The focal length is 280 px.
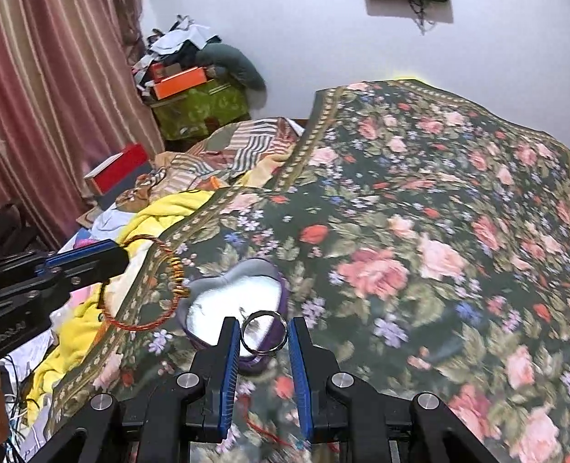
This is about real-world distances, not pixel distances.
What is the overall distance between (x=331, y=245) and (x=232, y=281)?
0.329 feet

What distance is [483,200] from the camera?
0.363 m

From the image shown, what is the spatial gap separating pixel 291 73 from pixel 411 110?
1.074 m

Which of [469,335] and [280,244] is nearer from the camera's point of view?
[469,335]

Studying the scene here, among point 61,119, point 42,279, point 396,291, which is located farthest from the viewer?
point 61,119

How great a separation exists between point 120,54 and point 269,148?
1305 millimetres

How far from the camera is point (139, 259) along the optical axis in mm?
366

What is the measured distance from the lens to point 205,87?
1371mm

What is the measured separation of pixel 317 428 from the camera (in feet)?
0.202

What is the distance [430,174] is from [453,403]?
39.4 centimetres

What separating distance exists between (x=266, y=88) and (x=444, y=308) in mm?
1695

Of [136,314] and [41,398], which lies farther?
[41,398]

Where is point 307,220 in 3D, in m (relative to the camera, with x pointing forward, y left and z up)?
(0.308, -0.025, 0.012)

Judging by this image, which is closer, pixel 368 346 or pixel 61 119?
pixel 368 346

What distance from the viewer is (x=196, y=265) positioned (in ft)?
0.996

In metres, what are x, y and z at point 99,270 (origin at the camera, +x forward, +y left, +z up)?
(0.127, 0.099, -0.019)

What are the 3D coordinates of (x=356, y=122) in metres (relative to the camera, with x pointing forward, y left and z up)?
(0.574, -0.159, 0.239)

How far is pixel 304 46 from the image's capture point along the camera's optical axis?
1.284m

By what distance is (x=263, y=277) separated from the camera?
248 millimetres

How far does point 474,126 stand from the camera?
0.524 meters

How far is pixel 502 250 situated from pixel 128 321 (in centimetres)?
48.2

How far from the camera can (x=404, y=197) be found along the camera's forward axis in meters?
0.363

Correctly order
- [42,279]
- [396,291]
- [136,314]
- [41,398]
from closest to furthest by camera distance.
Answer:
1. [42,279]
2. [396,291]
3. [136,314]
4. [41,398]
